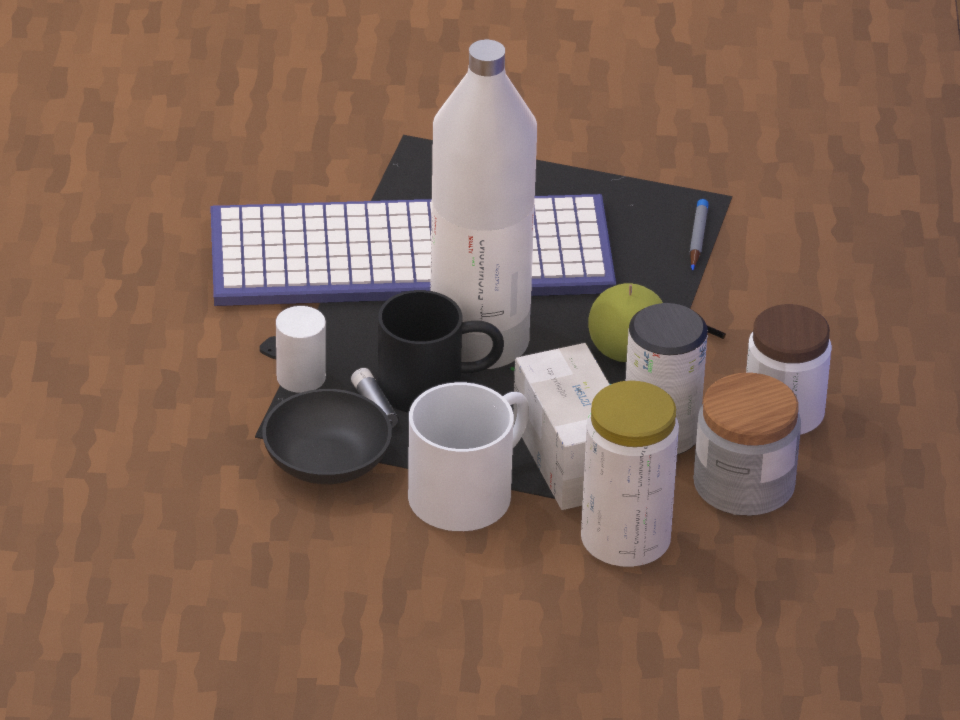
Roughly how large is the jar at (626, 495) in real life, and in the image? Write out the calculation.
Physical size: about 15.7 cm
Edges: (622, 565), (635, 381)
Apparent size = sqrt((635 - 622)^2 + (565 - 381)^2) = 184 px
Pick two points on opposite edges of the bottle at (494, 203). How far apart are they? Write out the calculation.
Physical size: about 8.6 cm
Edges: (432, 202), (533, 205)
Apparent size = sqrt((533 - 432)^2 + (205 - 202)^2) = 101 px
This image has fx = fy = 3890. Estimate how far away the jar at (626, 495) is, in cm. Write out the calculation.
Distance from the camera = focal length * physical size / apparent size = 3890 * 15.7 / 184 = 331.9 cm
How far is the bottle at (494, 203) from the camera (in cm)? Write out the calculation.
Distance from the camera = focal length * physical size / apparent size = 3890 * 8.6 / 101 = 331.2 cm
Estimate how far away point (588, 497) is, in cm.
317.7
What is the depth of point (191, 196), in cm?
357.0
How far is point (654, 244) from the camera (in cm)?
352.8
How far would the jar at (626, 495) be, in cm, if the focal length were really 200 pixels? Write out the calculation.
Distance from the camera = focal length * physical size / apparent size = 200 * 15.7 / 184 = 17.1 cm
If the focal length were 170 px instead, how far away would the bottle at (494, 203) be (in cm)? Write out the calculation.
Distance from the camera = focal length * physical size / apparent size = 170 * 8.6 / 101 = 14.5 cm
